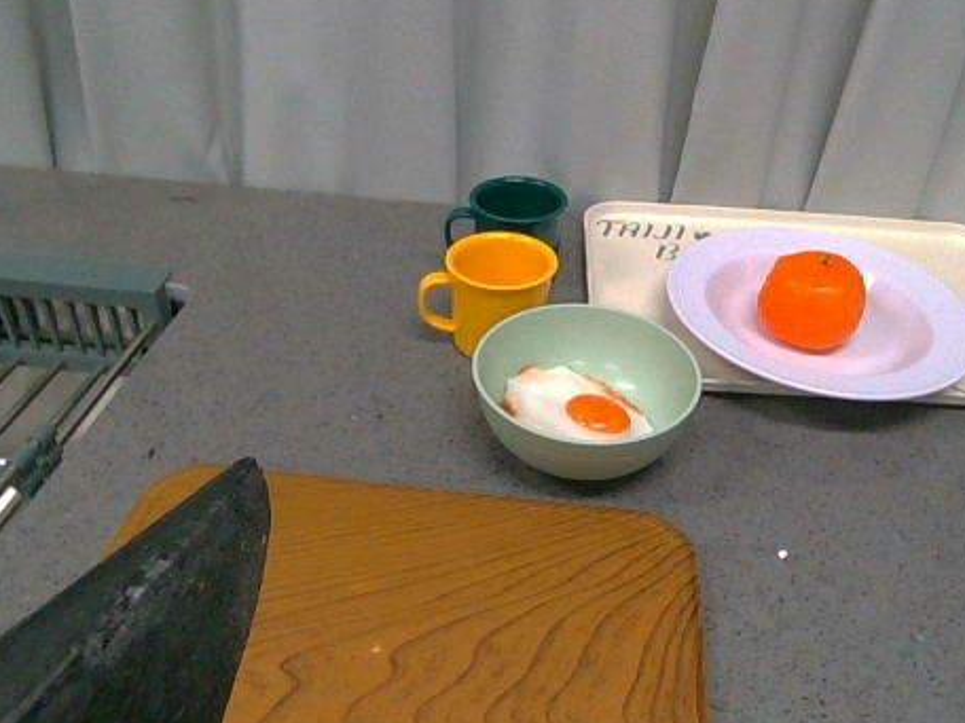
The distance from the camera to the wooden cutting board at (464, 660) comes out to 15 inches.
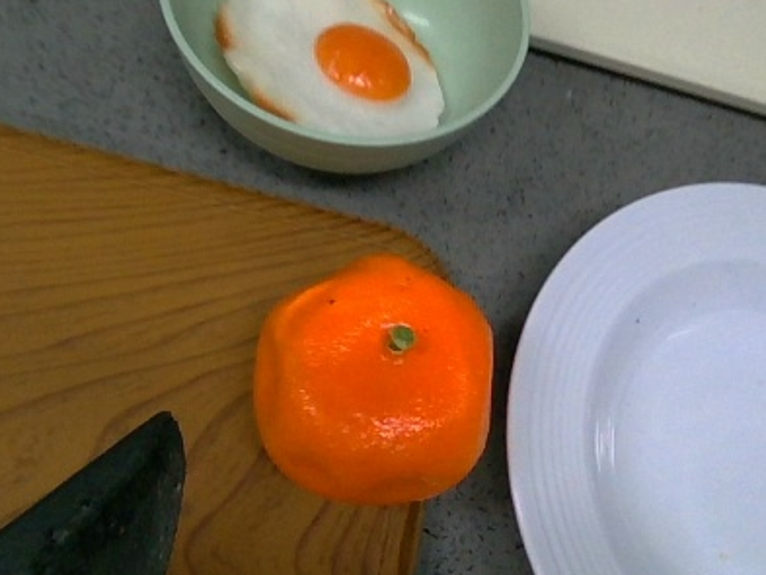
The distance from the camera to the wooden cutting board at (22, 293) comes out to 10 inches.
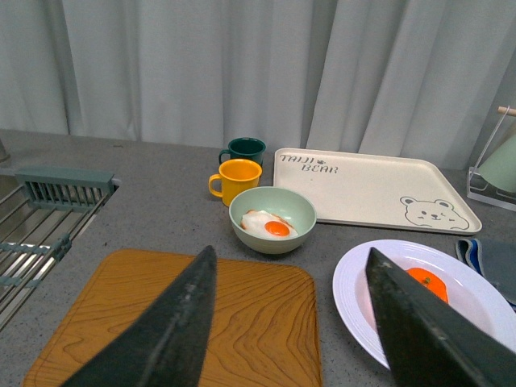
The distance from the camera to the wooden cutting board at (264, 334) comes out to 14 inches.
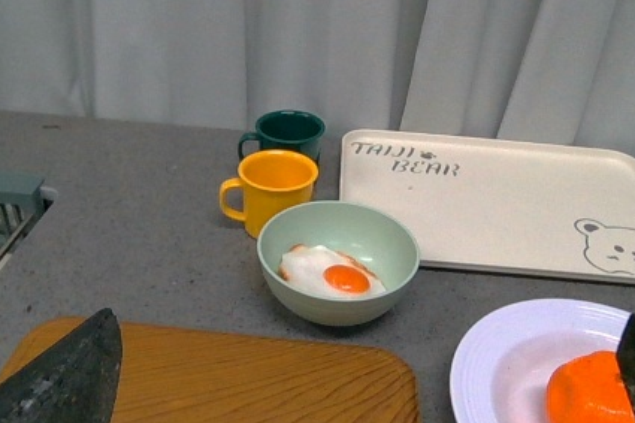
The distance from the camera to the orange at (590, 419) comes out to 15 inches.
